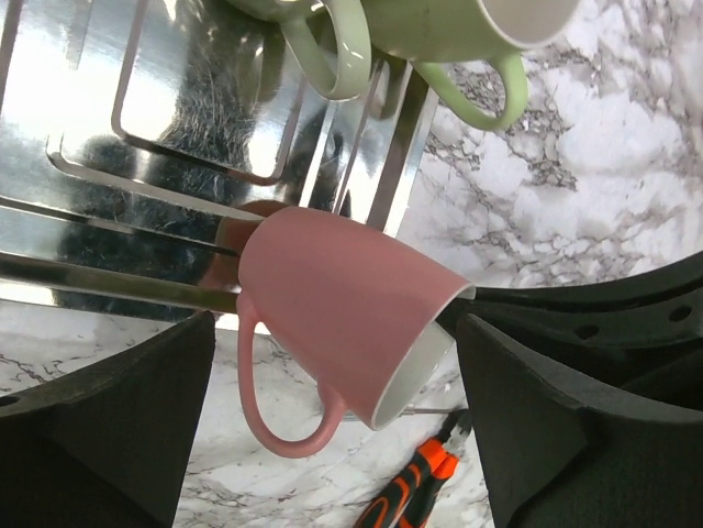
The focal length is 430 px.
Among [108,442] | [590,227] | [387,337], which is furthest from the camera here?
[590,227]

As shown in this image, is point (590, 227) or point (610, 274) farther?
point (610, 274)

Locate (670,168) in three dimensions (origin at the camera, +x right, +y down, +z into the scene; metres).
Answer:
(0.334, -0.106, 0.451)

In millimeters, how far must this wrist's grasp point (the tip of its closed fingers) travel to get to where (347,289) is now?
36

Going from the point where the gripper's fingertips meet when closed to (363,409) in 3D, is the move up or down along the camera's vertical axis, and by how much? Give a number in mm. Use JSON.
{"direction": "down", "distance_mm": 39}

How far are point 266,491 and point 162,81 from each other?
268mm

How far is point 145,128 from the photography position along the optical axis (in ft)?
0.703

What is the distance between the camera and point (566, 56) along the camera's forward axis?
1.120 ft

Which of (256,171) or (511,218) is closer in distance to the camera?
(256,171)

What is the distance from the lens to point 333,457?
1.064 feet

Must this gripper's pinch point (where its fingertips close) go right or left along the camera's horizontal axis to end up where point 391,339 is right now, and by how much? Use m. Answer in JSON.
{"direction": "right", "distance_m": 0.021}

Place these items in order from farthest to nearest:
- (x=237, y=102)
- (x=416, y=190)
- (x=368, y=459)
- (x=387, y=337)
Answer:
(x=368, y=459) → (x=416, y=190) → (x=237, y=102) → (x=387, y=337)

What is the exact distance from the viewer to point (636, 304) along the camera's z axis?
6.67 inches

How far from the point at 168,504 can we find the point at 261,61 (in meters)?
0.212

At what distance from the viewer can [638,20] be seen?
37.2 cm

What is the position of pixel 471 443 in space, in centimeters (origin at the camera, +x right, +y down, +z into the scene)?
(10.9, 16.3, 40.0)

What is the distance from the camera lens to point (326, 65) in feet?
0.671

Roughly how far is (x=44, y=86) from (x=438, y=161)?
9.05 inches

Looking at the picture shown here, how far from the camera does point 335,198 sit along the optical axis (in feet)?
0.897

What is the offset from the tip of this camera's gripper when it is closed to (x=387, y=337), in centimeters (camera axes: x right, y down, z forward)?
(1.9, 0.8, 2.1)

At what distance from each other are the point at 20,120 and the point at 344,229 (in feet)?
0.500

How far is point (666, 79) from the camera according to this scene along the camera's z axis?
411 mm

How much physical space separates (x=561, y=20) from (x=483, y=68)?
11.0 centimetres

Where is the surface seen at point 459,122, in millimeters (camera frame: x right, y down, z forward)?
(75, -105, 307)

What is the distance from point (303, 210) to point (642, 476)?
0.192 m

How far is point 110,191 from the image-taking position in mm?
213

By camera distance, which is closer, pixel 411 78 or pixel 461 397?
pixel 411 78
